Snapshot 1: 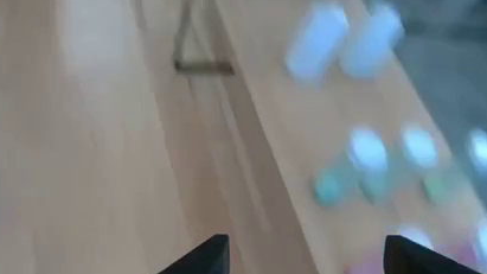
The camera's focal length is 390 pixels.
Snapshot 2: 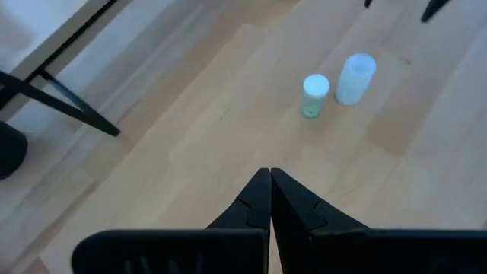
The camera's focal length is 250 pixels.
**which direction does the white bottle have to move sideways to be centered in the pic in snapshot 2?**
left

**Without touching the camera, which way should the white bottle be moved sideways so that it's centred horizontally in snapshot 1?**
left

